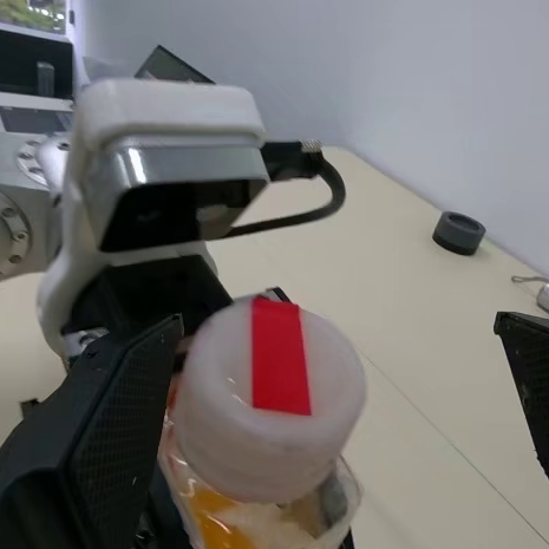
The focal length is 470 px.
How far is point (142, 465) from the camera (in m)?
0.077
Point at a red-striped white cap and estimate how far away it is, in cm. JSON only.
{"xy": [267, 384], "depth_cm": 9.7}
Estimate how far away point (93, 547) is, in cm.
6.0
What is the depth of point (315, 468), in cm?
9.8
